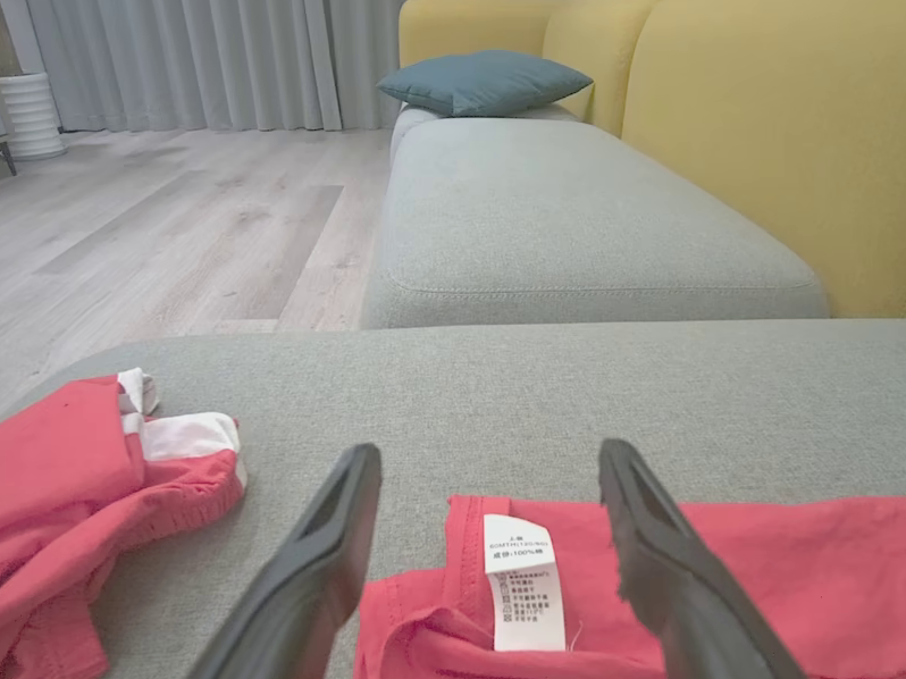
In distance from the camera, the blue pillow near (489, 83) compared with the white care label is farther.
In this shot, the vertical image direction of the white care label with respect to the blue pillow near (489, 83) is down.
